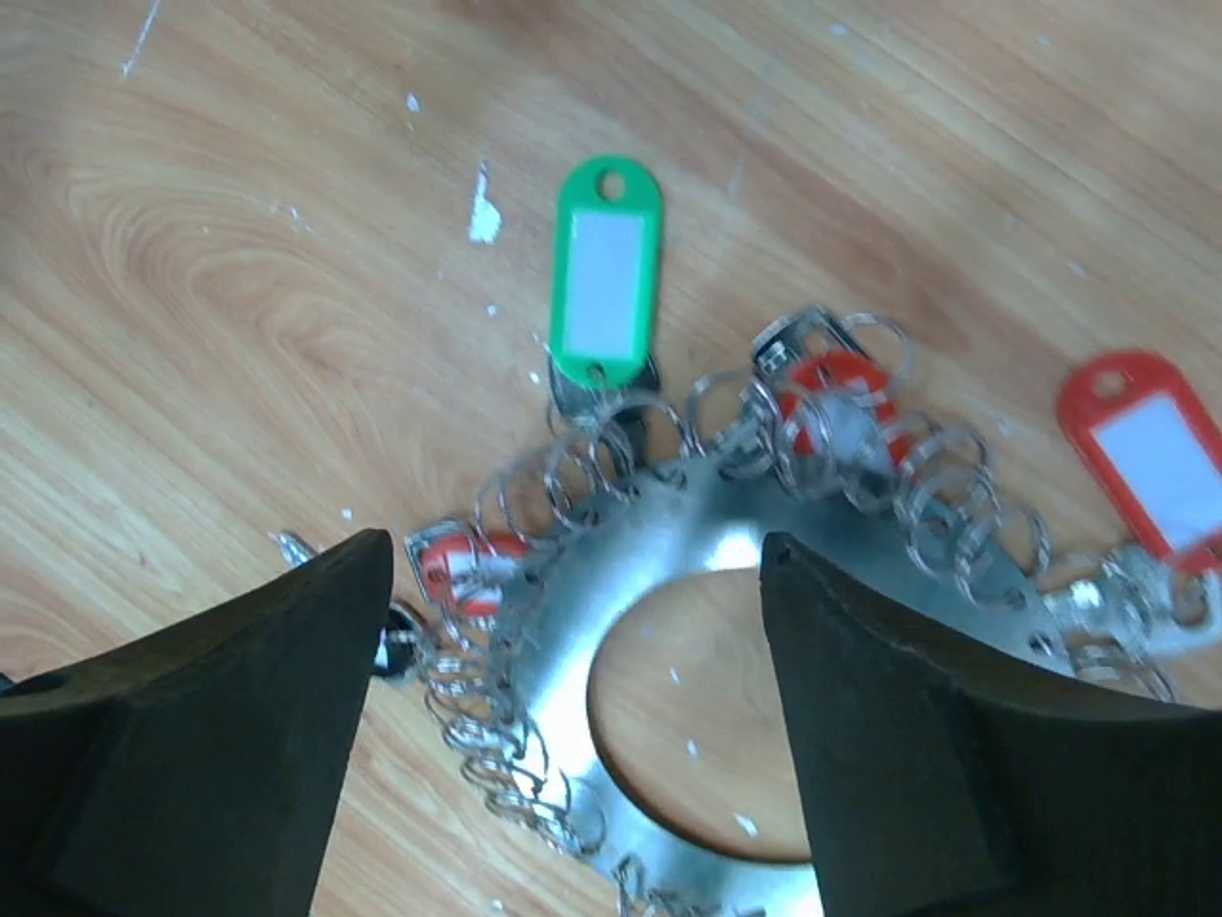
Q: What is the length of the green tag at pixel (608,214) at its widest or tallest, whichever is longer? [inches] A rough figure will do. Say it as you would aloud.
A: two inches
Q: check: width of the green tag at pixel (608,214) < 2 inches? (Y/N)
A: Y
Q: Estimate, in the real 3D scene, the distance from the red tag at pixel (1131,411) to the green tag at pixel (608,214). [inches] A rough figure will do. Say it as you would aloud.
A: four inches
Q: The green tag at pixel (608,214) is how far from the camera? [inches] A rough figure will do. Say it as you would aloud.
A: six inches
